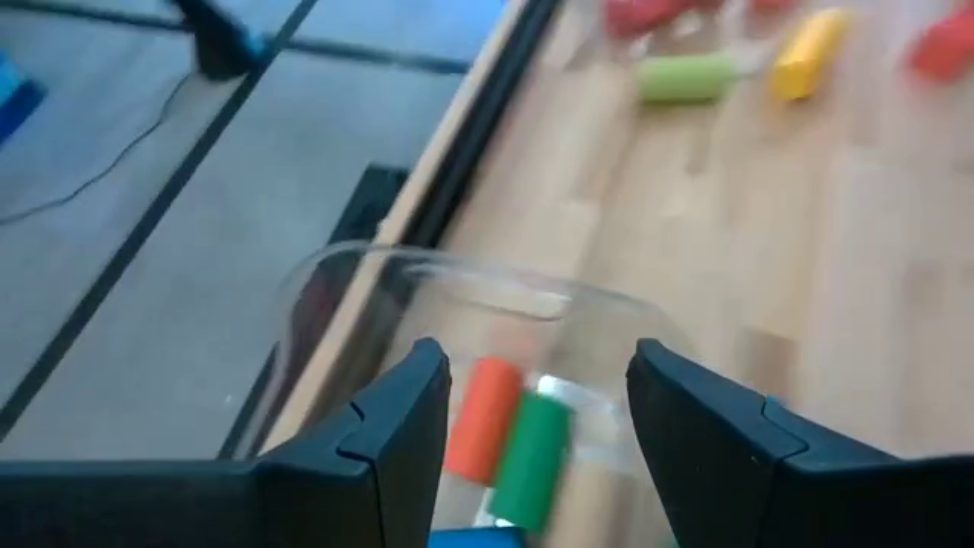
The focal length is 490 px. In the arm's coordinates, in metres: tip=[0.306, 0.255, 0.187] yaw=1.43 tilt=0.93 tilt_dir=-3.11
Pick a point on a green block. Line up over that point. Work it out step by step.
Green block: at (533, 446)
Where the gripper would land: (582, 480)
Error right in the picture ≈ -0.022 m
Error up in the picture ≈ 0.016 m
Picture right, in the arm's axes = (cos(yaw), sin(yaw)) = (cos(1.43), sin(1.43)) = (0.140, 0.990)
Picture up, in the arm's axes = (-sin(yaw), cos(yaw)) = (-0.990, 0.140)
Move = error right × picture right + error up × picture up = -0.022 × (0.140, 0.990) + 0.016 × (-0.990, 0.140) = (-0.019, -0.020) m
New position = tip + move = (0.306, 0.255) + (-0.019, -0.020) = (0.287, 0.235) m
Distance to move = √((-0.019)² + (-0.020)²) = 0.028 m
Lined up already (within 0.02 m)? 0.028 ≥ 0.02, so no
